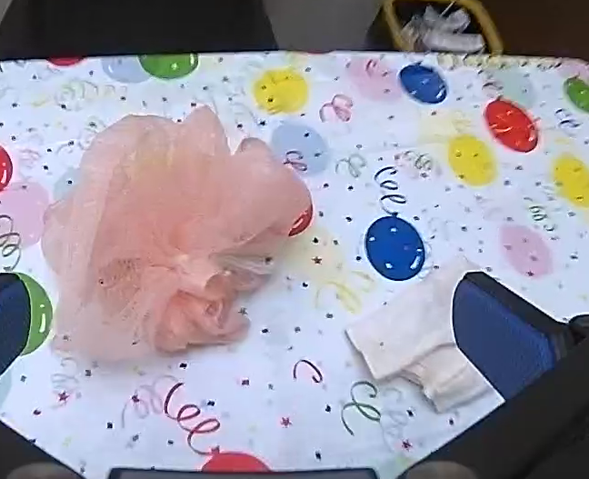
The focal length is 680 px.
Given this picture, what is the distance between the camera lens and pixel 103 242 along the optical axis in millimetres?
285

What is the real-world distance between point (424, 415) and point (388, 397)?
21 millimetres

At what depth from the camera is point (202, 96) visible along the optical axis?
45.1 centimetres

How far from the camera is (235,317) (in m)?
0.351

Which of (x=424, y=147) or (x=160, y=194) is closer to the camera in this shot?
(x=160, y=194)

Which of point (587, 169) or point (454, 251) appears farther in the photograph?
point (587, 169)

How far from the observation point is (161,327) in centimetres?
32.1

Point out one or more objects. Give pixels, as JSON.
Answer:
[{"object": "pink mesh bath pouf", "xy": [173, 239]}]

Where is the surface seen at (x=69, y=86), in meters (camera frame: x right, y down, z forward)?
(-0.154, -0.102, 0.440)

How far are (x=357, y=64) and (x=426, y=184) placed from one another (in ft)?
0.376

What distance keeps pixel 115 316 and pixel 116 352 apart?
0.025 m

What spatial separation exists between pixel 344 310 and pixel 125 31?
0.707 metres

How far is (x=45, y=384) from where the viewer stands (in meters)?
0.328

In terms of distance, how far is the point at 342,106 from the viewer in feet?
1.521

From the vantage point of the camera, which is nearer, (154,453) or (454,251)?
(154,453)

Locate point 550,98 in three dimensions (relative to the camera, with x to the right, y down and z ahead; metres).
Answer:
(0.203, -0.104, 0.503)

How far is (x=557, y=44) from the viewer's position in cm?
177.3

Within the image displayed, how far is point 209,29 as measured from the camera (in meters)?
0.963
